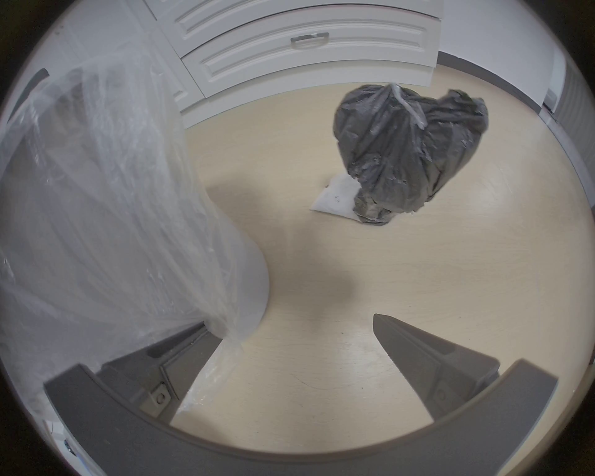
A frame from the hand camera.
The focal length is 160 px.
closer one? the point at (394,150) / the point at (256,377)
1: the point at (394,150) 2: the point at (256,377)

1

Along the viewing direction, how far away is the point at (330,381)?
1: 32.1 centimeters 2: 22.1 centimeters 3: 15.2 centimeters 4: 46.7 centimeters

3

what depth is the point at (439,235) at
1: 11.4 centimeters 2: 18.0 centimeters 3: 4.6 centimeters 4: 7.2 centimeters

2

What's the depth of the point at (204,148) in this frame?
1: 23.4 centimeters 2: 40.8 centimeters

2

